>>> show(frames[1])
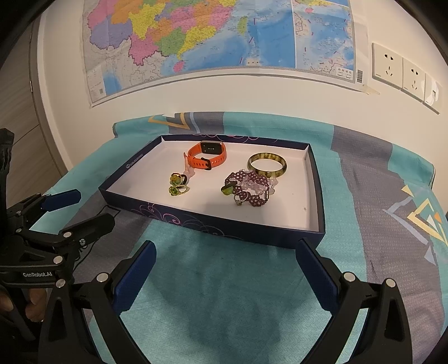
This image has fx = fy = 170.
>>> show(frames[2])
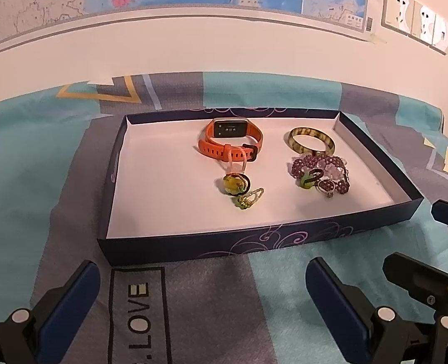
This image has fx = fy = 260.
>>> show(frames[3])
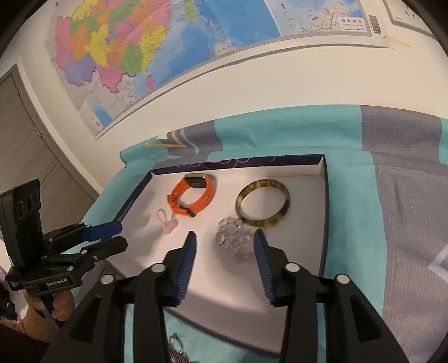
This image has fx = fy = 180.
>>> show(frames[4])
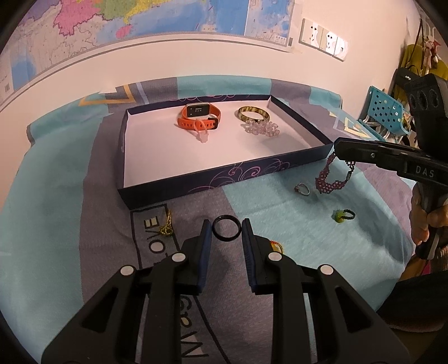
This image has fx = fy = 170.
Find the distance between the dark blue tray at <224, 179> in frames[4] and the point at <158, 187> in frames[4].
2.7 inches
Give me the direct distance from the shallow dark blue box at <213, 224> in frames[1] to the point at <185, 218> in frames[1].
1.3 inches
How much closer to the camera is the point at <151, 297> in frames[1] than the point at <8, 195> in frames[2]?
3.1 inches
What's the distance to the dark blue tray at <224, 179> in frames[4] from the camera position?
7.2 inches
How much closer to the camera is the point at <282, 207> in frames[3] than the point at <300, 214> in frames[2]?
2.1 inches
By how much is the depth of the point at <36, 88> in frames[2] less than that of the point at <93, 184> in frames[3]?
32.7 inches
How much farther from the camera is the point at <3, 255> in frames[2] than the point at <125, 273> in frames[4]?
3.6 inches
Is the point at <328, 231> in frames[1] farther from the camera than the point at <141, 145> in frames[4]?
no
